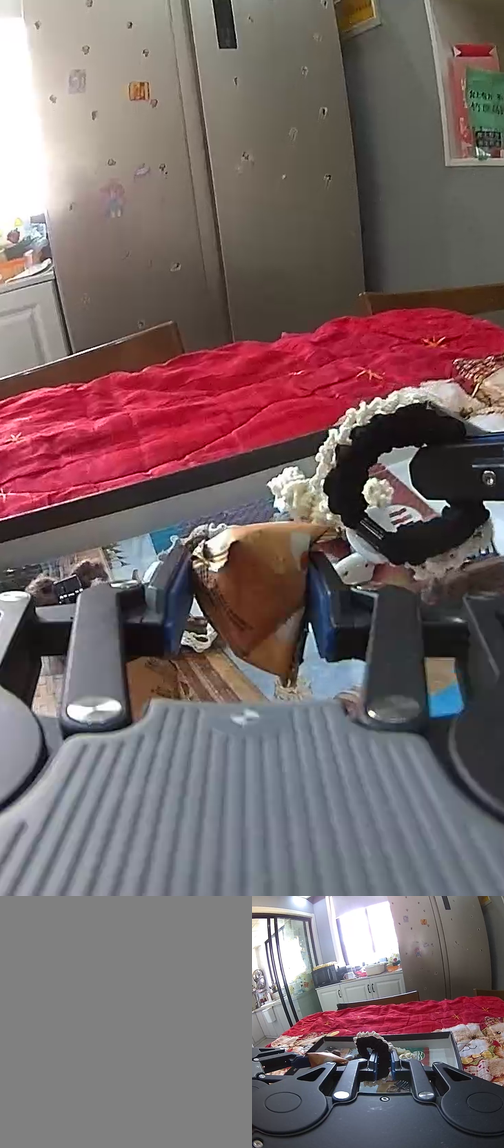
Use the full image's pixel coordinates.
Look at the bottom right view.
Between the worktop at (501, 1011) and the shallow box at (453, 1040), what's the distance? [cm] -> 26.7 cm
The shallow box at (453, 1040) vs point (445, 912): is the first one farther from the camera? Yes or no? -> no
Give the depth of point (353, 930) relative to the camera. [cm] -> 196.3 cm
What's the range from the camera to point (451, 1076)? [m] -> 0.075 m
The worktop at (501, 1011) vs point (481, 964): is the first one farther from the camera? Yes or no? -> no
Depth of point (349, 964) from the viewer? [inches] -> 87.4 in
